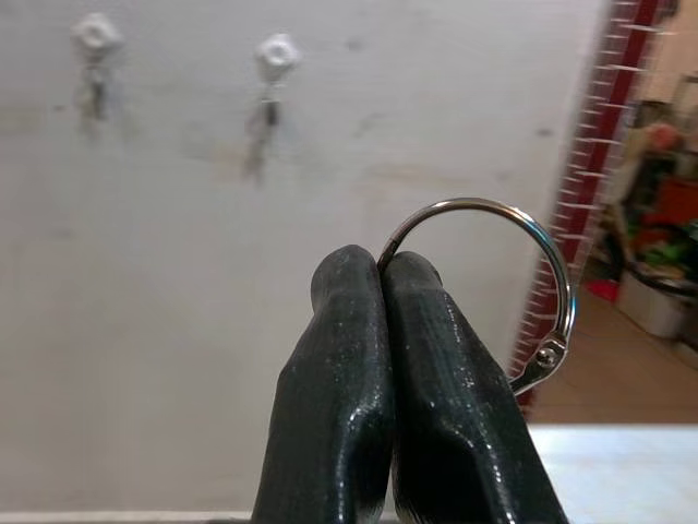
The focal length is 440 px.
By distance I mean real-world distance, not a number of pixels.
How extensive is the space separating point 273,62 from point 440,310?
630mm

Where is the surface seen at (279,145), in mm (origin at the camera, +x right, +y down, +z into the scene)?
(-104, -173, 663)

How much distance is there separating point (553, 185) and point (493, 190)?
0.327 ft

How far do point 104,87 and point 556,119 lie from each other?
2.221 feet

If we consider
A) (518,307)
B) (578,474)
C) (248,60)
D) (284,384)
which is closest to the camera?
(284,384)

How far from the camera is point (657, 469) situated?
305 millimetres

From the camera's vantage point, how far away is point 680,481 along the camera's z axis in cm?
29.7

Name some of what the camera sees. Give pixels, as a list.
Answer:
- key ring (522, 274)

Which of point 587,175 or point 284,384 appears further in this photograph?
point 587,175

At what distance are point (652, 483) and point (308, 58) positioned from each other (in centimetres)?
60.2

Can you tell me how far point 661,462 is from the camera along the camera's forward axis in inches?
12.31

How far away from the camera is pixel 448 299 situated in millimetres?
78

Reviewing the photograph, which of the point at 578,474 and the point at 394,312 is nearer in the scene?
the point at 394,312

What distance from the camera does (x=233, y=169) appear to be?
0.68m

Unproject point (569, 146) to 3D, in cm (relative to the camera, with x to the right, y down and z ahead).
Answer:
(35.0, -18.0, 69.3)

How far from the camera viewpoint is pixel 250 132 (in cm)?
65.4

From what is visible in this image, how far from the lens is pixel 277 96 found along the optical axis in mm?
636

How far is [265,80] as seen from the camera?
627 millimetres
